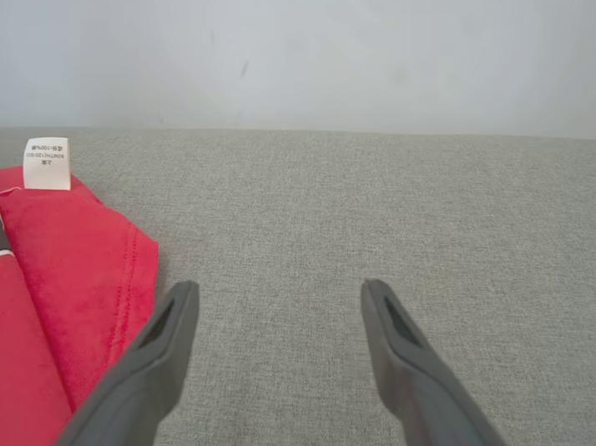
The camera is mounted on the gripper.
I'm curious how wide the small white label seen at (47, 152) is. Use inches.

I'd say 1.0 in.

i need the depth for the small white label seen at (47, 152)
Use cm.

It's 22.9 cm away.

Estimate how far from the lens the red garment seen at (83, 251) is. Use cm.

The depth is 20.9 cm.

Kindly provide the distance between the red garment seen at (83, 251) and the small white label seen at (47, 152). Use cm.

It's about 6.9 cm.

